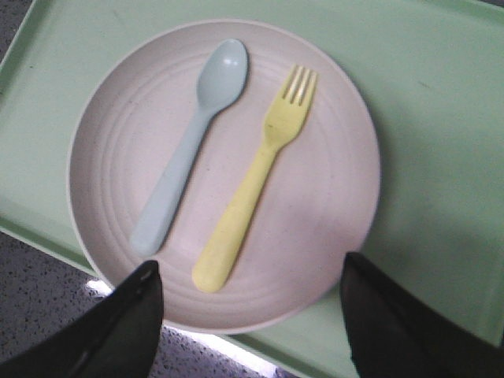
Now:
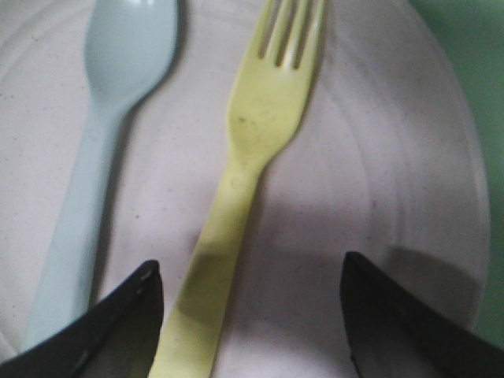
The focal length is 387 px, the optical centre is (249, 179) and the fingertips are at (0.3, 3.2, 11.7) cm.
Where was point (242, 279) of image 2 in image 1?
[258, 208]
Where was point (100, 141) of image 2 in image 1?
[198, 126]
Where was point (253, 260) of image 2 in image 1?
[266, 198]
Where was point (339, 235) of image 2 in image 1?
[313, 191]
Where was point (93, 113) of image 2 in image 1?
[196, 112]
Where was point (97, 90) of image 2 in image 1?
[200, 102]
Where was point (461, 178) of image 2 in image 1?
[374, 165]
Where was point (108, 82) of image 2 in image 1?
[206, 99]
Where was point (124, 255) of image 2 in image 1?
[197, 188]
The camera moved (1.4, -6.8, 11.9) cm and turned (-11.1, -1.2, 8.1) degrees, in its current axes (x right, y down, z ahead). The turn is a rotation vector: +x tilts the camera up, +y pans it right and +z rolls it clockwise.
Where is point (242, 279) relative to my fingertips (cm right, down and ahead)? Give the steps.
Same point in image 1: (258, 208)
Lens distortion: small
Without the rotation = (258, 208) rotated by (11.1, 1.2, -8.1) degrees = (265, 131)
Shift in y = 131 - 279 = -148 px
Pixels from centre = 131 - 179 = -48 px
Depth = (focal length * move down - pixels from centre * move ahead) / shift = (387 * (-6.8) - (-48) * 11.9) / (-148) = (-2631.6 - (-571.2)) / (-148) = -2060.4 / (-148) = 13.9 cm
Right of the camera = (x - centre x) * depth / focal length = (242 - 249) * 13.9 / 387 = -0.3 cm
Down from the camera = (y - centre y) * depth / focal length = (279 - 179) * 13.9 / 387 = 3.6 cm
From the fingertips = (right, down, depth) - fingertips = (-0.3, 3.6, 13.9) - (0.3, 3.2, 11.7) = (-0.6, 0.4, 2.2) cm
Is that point where the fingertips would close? no
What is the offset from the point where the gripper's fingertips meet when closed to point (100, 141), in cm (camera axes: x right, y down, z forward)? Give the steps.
Same point in image 1: (198, 126)
Lens distortion: small
Without the rotation = (198, 126) rotated by (11.1, 1.2, -8.1) degrees = (191, 55)
Shift in x = 191 - 100 = 91 px
Pixels from centre = 191 - 249 = -58 px
Depth = (focal length * move right - pixels from centre * move ahead) / shift = (387 * 1.4 - (-58) * 11.9) / 91 = (541.8 - (-690.2)) / 91 = 1232 / 91 = 13.5 cm
Right of the camera = (x - centre x) * depth / focal length = (100 - 249) * 13.5 / 387 = -5.2 cm
Down from the camera = (y - centre y) * depth / focal length = (141 - 179) * 13.5 / 387 = -1.3 cm
From the fingertips = (right, down, depth) - fingertips = (-5.2, -1.3, 13.5) - (0.3, 3.2, 11.7) = (-5.5, -4.5, 1.8) cm
Is that point where the fingertips would close? no
